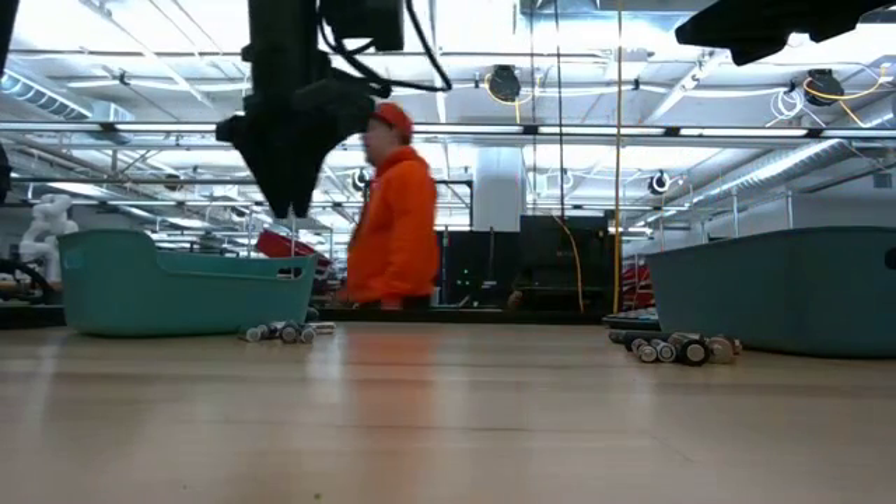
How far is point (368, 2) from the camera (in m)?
0.372
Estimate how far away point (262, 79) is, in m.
0.373
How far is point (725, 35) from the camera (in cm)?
30.9
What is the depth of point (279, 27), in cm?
37.0
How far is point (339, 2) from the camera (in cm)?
37.2
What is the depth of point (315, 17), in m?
0.395
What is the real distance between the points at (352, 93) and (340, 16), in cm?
8.9
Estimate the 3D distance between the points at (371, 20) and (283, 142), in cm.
12.8
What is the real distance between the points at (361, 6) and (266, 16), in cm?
7.7
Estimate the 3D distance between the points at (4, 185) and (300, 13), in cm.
30.4
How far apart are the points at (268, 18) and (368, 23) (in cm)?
8.0
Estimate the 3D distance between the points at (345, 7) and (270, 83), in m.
0.087
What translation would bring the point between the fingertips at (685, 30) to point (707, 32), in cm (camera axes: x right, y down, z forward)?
0.7, 0.8, -1.3
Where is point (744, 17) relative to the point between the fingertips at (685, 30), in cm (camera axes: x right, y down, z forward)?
2.5, 0.3, -2.2
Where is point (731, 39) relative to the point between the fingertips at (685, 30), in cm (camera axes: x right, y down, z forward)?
3.5, 0.3, 0.8
